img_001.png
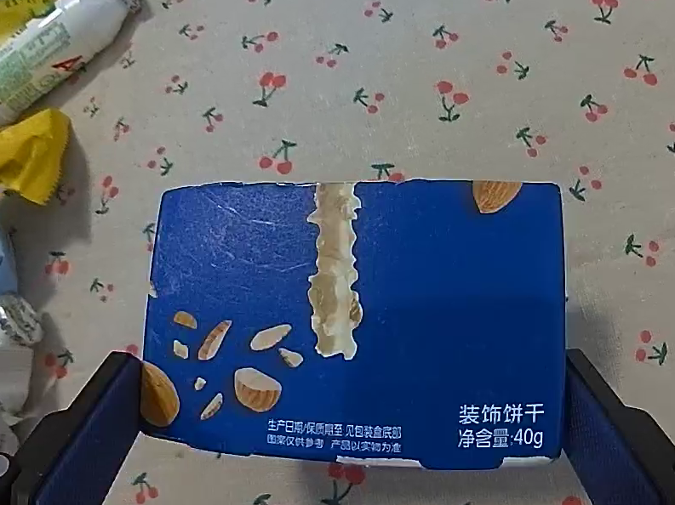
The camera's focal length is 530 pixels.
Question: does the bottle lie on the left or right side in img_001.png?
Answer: left

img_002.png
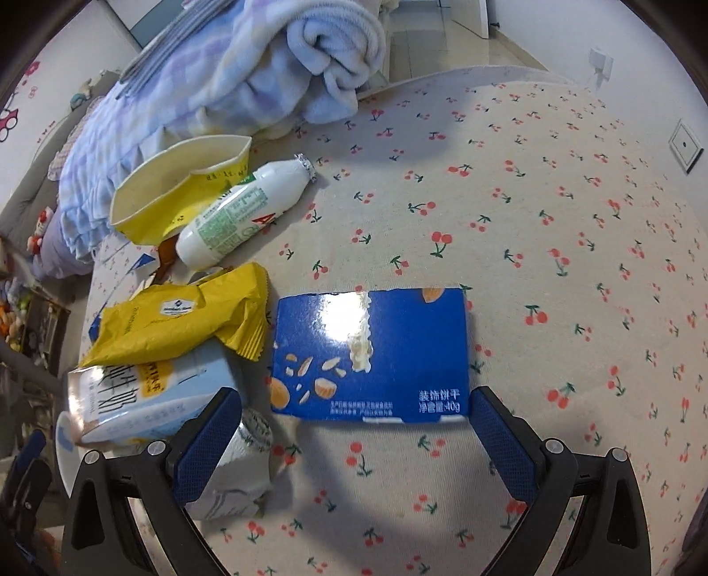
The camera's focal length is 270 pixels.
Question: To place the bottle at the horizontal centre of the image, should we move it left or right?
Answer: right

